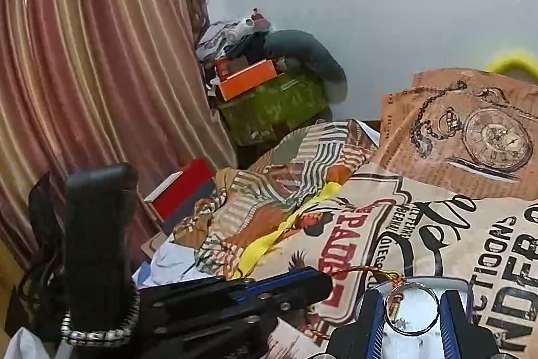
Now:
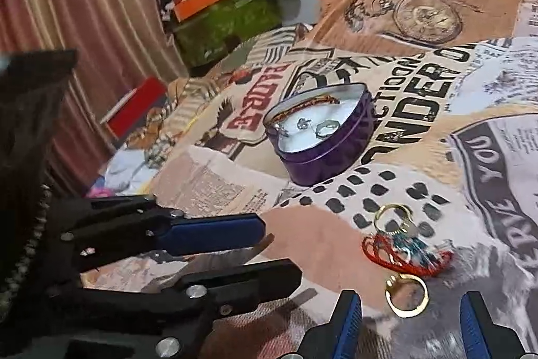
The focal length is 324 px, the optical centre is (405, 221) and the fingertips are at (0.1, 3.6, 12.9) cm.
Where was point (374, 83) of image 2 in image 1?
[467, 261]
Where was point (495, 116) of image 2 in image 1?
out of view
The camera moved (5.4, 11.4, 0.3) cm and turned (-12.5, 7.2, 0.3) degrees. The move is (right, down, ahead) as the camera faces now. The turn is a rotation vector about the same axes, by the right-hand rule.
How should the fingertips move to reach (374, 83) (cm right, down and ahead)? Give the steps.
Same point in image 1: (467, 261)
Lens distortion: too large to triangulate
Depth by eye ≈ 31.6 cm
Right of the camera ≈ -3.3 cm
Down from the camera ≈ -14.4 cm
From the fingertips = (right, down, depth) − fingertips = (-3.3, -14.4, 31.6) − (0.1, 3.6, 12.9) = (-3.4, -18.0, 18.7) cm
Between the fingers? no
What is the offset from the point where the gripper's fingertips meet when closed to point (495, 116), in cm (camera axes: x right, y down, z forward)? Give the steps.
Same point in image 1: out of view, so can't triangulate
Depth by eye ≈ 22.3 cm
Right of the camera ≈ 6.6 cm
Down from the camera ≈ -7.7 cm
From the fingertips = (right, down, depth) − fingertips = (6.6, -7.7, 22.3) − (0.1, 3.6, 12.9) = (6.5, -11.3, 9.4) cm
Between the fingers? no
